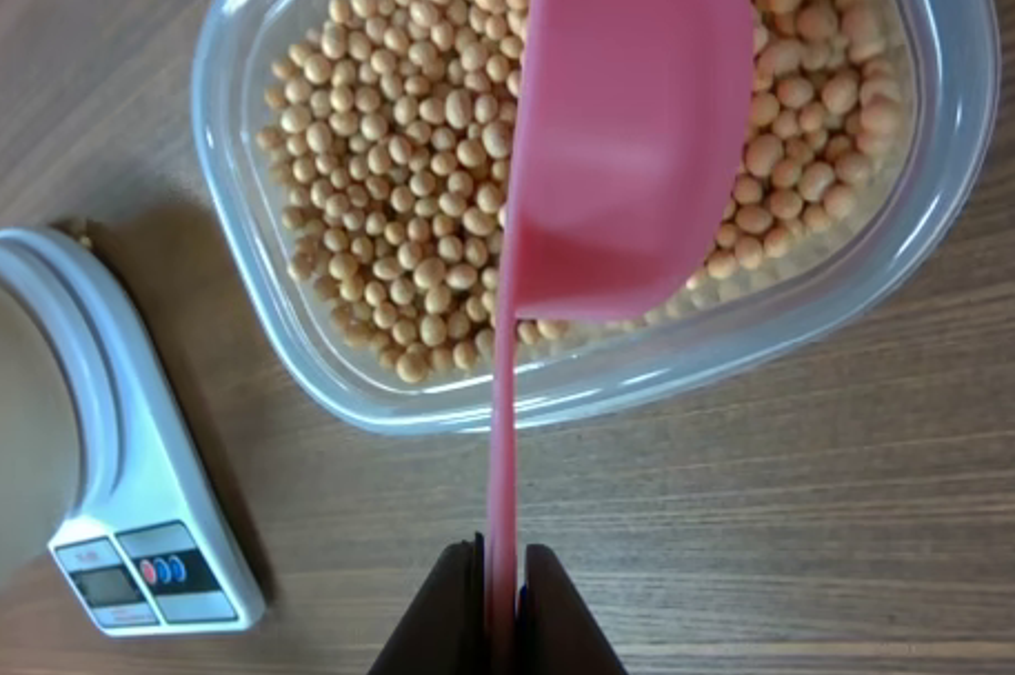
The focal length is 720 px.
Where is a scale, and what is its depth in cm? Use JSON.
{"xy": [145, 556], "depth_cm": 35.3}
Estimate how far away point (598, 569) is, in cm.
23.9
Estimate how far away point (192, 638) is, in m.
0.39
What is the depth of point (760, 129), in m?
0.15
